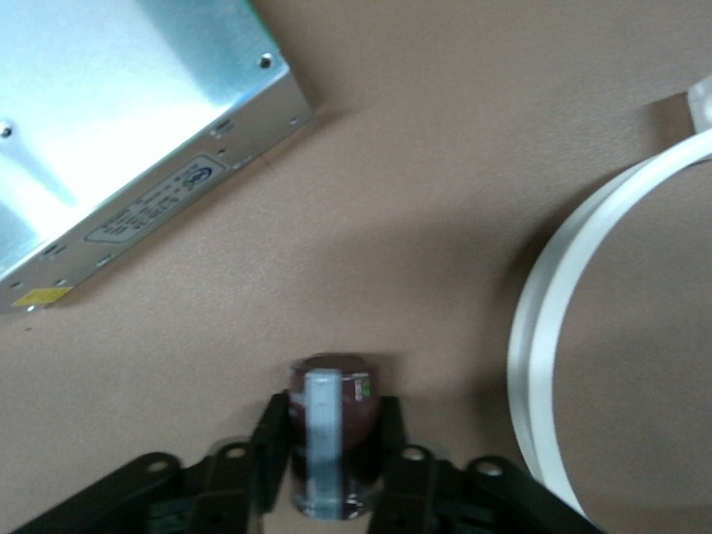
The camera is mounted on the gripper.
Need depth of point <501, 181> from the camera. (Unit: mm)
153
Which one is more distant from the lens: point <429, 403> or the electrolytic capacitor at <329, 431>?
point <429, 403>
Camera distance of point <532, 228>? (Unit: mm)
153
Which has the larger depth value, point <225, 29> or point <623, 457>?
point <623, 457>
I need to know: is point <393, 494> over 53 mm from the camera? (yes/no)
Yes.
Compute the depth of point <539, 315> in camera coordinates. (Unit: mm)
130
